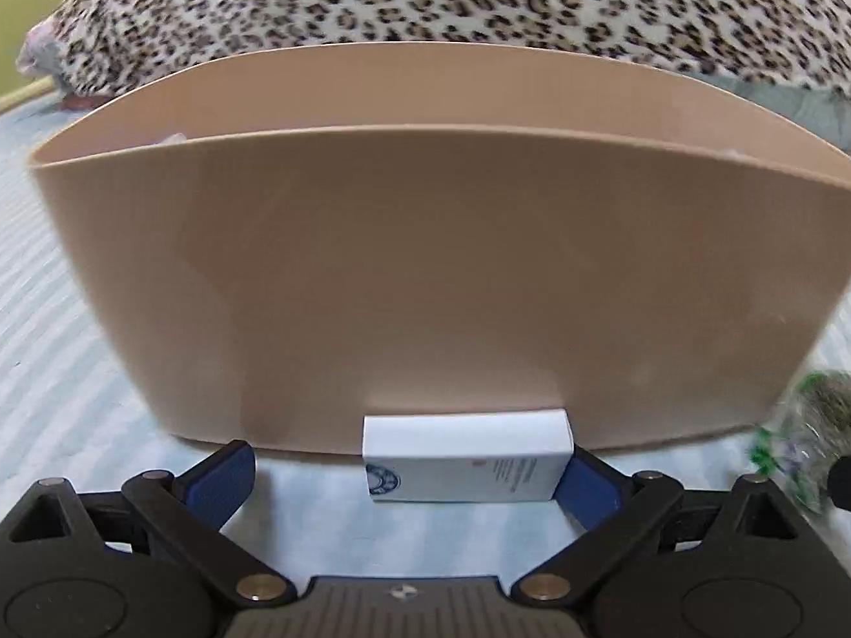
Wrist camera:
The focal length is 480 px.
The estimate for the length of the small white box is 5.7 cm.
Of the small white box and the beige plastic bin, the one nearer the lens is the beige plastic bin.
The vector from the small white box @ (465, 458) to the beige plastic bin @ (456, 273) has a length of 5.3 cm.
